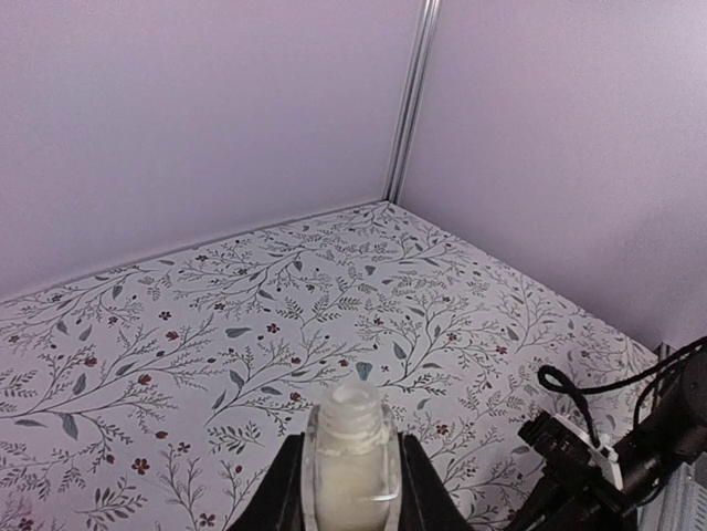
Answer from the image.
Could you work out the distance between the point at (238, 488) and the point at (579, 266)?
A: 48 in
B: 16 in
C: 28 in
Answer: C
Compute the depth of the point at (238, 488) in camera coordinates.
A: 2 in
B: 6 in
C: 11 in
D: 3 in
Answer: C
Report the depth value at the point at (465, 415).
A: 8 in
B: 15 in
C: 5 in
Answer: B
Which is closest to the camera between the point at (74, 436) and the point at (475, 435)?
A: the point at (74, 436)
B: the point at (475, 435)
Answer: A
